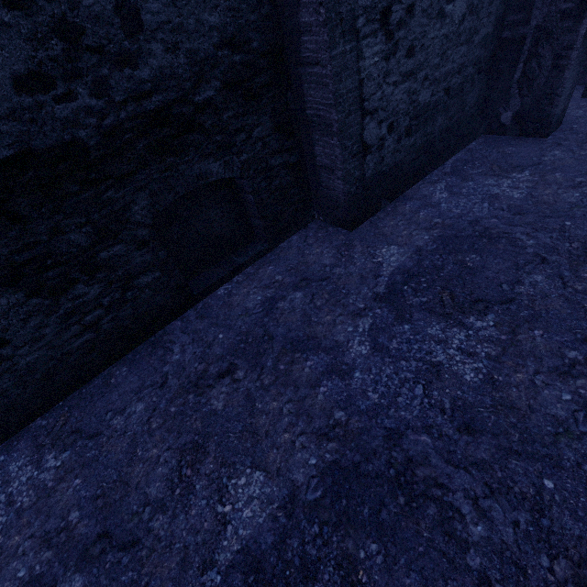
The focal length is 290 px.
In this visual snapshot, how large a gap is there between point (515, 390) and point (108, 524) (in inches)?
146

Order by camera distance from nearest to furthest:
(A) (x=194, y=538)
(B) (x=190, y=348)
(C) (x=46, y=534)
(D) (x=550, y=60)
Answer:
(A) (x=194, y=538), (C) (x=46, y=534), (B) (x=190, y=348), (D) (x=550, y=60)

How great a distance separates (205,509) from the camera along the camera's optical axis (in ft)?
8.00

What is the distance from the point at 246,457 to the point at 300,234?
352 cm

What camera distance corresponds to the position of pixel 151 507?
2.54 meters

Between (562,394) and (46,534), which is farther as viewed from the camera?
(46,534)

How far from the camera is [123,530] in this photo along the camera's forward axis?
8.10 feet

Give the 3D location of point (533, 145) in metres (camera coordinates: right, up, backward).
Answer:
(4.39, 2.71, -5.38)

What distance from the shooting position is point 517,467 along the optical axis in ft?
7.09

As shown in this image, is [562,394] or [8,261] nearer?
[562,394]

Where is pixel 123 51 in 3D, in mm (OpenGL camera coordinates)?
(-1547, 2197, -2668)

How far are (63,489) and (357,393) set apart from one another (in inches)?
118

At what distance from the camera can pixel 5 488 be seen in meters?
2.99

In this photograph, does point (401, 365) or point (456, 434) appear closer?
point (456, 434)

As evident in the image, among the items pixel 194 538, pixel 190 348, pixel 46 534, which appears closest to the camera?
pixel 194 538

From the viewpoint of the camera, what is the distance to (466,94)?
5.17m

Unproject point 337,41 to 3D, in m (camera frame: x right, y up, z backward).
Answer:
(0.47, 2.74, -3.20)

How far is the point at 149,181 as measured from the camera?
325 centimetres

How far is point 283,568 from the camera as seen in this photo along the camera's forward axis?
81.4 inches

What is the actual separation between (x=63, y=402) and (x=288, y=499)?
309 centimetres

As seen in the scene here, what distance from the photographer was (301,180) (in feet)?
15.4

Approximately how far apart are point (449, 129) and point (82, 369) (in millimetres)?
6911

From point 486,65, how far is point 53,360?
8.02 m
